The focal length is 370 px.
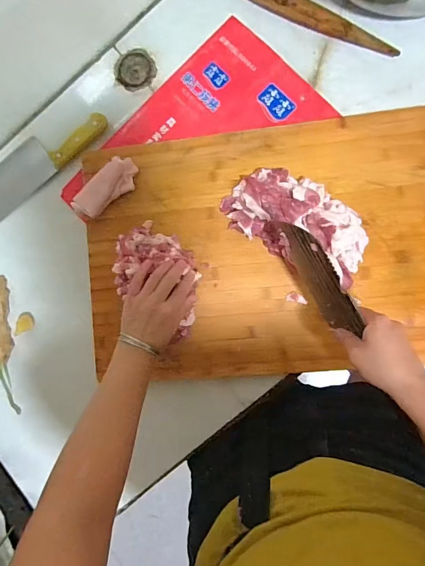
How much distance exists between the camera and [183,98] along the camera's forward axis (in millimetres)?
603

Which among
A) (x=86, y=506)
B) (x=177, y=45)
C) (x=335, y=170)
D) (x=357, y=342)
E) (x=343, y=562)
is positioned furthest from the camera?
(x=177, y=45)

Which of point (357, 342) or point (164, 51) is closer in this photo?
point (357, 342)

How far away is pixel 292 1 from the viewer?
56.0 centimetres

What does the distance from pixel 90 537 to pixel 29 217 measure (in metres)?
0.521

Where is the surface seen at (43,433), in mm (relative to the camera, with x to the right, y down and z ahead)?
(-293, 260, 644)

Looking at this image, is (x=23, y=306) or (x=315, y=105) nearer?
(x=315, y=105)

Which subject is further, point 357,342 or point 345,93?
point 345,93

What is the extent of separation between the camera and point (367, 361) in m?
0.393

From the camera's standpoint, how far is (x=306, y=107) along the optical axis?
57.3 cm

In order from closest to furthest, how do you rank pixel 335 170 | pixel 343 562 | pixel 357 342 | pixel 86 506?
1. pixel 343 562
2. pixel 86 506
3. pixel 357 342
4. pixel 335 170

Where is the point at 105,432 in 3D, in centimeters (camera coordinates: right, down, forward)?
(-11.0, 15.4, 38.2)

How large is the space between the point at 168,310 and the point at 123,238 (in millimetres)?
151

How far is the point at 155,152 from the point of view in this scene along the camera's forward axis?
1.898 ft

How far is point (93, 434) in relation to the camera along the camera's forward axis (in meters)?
0.378

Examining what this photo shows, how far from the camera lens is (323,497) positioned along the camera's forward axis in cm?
37.4

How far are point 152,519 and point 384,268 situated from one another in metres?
1.252

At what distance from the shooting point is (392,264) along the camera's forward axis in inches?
20.99

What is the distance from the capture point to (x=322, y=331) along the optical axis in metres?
0.536

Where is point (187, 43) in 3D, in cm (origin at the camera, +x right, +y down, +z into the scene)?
(-4.0, -39.0, 60.5)

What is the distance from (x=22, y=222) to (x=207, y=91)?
15.21 inches

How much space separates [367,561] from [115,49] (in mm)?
753

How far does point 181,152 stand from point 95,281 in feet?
0.793
